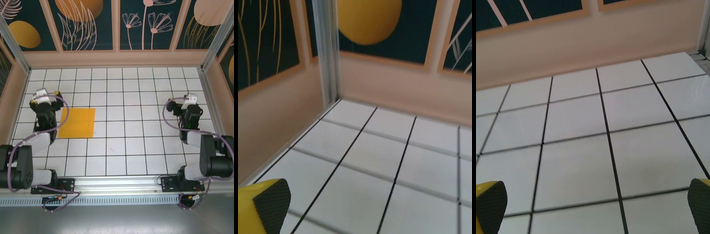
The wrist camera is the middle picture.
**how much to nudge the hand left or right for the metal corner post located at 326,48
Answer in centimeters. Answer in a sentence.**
Taken left-right from the claw, the metal corner post located at 326,48 is located 12.9 centimeters to the left.

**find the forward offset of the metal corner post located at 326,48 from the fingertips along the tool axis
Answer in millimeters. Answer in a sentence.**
The metal corner post located at 326,48 lies ahead of the gripper tips, along the gripper axis, by 416 millimeters.

